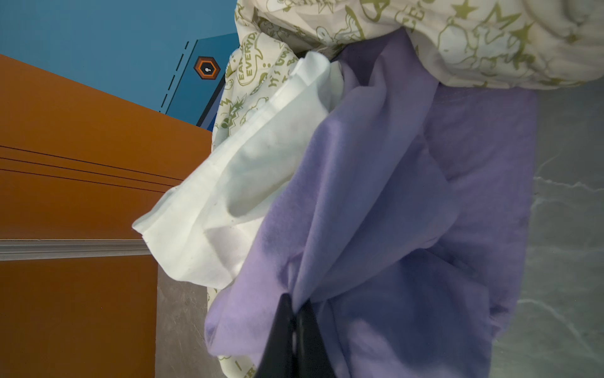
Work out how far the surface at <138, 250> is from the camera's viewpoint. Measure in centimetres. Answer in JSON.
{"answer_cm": 82.6}
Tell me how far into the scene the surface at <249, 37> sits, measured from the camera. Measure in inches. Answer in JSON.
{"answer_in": 9.2}
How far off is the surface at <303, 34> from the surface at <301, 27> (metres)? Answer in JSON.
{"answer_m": 0.010}
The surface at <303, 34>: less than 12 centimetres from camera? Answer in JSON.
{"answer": false}
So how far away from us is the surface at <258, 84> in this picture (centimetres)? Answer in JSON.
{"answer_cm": 23.3}
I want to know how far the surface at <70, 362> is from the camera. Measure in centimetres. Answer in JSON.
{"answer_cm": 59.3}
